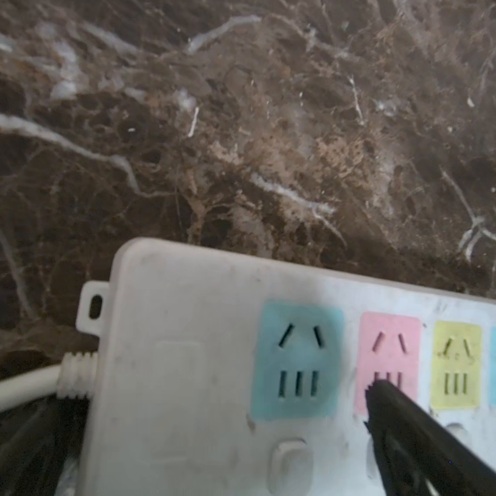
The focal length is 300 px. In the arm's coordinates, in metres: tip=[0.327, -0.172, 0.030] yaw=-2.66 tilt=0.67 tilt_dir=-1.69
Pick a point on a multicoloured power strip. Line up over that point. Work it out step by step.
Multicoloured power strip: pixel (246, 348)
Going straight down, the gripper lands at: (215, 402)
Offset right in the image ≈ 0.007 m
Offset up in the image ≈ 0.017 m
Image right, in the arm's axes = (cos(yaw), sin(yaw)) = (cos(-2.66), sin(-2.66)) = (-0.886, -0.463)
Image up, in the arm's axes = (-sin(yaw), cos(yaw)) = (0.463, -0.886)
Move = offset right × image right + offset up × image up = 0.007 × (-0.886, -0.463) + 0.017 × (0.463, -0.886) = (0.002, -0.018) m
New position = tip + move = (0.327, -0.172) + (0.002, -0.018) = (0.329, -0.190) m
Length of the move = √(0.002² + (-0.018)²) = 0.018 m
Lined up to begin with (within 0.02 m)? 0.018 < 0.02, so yes
